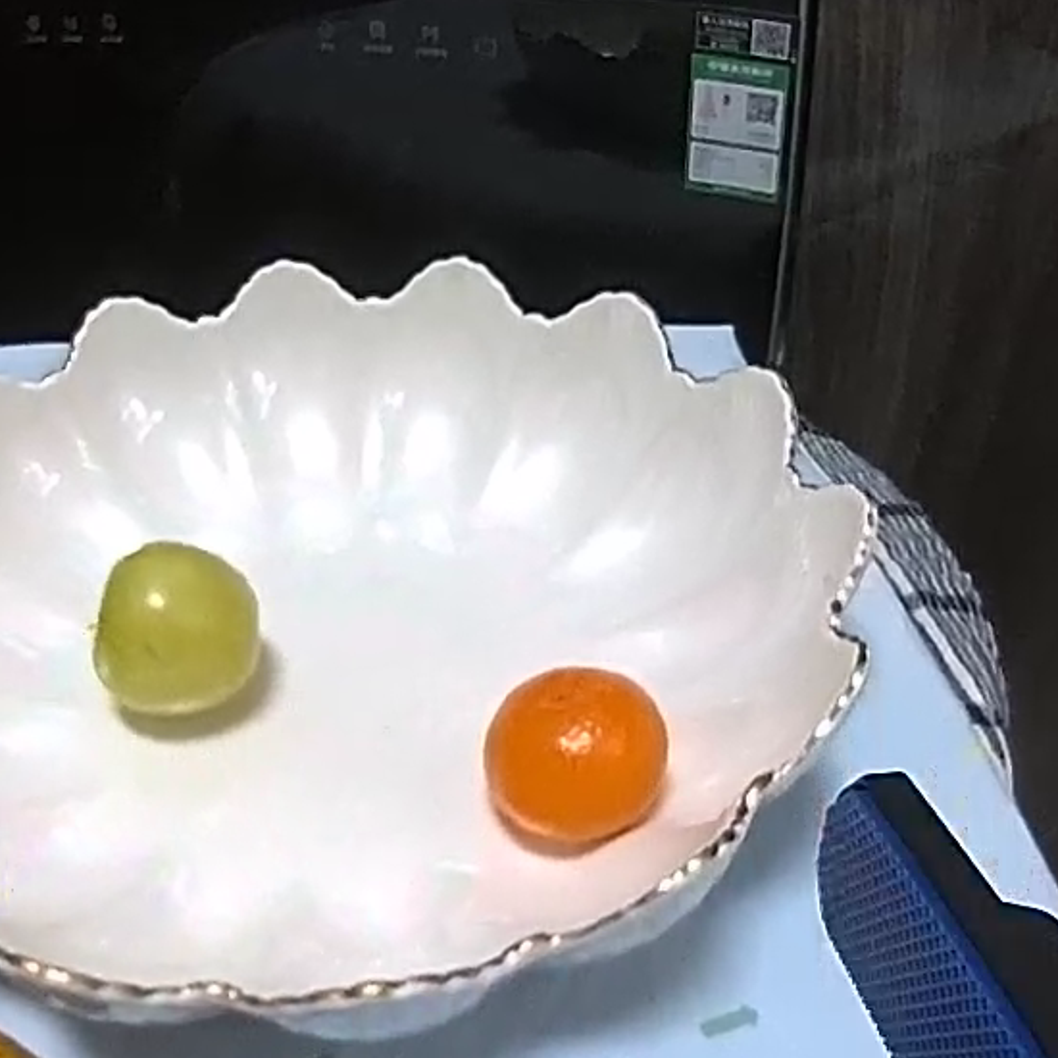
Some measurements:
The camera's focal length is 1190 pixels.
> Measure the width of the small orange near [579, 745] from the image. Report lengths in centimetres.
around 4.3 cm
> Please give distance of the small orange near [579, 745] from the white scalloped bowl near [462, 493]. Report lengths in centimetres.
around 14.0 cm
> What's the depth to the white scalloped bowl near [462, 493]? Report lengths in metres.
around 0.396 m
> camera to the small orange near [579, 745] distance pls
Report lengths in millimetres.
around 269 mm
